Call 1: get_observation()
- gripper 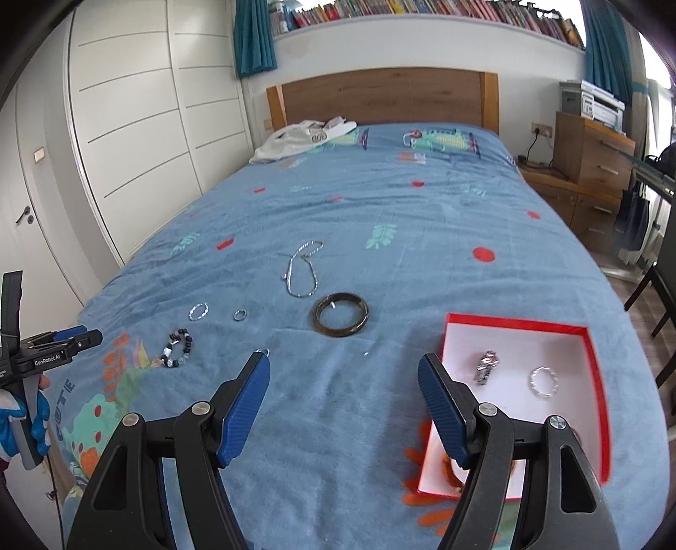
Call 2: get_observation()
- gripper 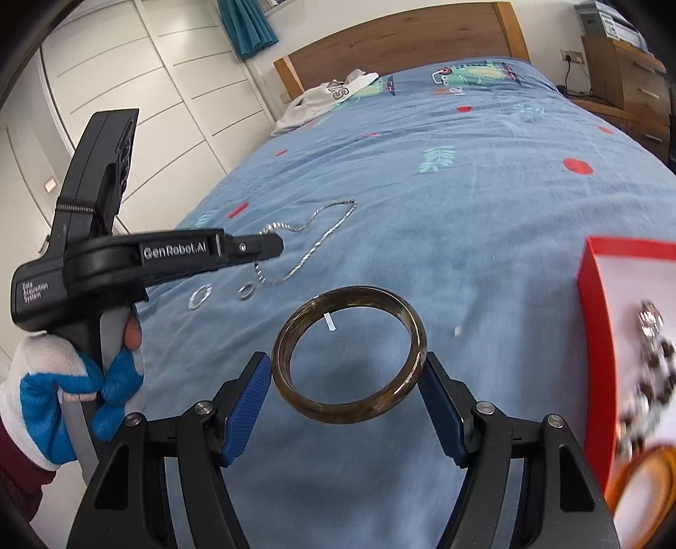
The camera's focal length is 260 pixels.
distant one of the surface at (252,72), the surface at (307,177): The surface at (252,72)
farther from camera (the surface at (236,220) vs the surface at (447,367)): The surface at (236,220)
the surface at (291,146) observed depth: 74 centimetres
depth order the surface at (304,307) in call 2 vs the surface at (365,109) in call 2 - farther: The surface at (365,109) in call 2
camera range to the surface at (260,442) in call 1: 23 centimetres
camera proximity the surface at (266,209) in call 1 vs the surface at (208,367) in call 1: The surface at (208,367) in call 1
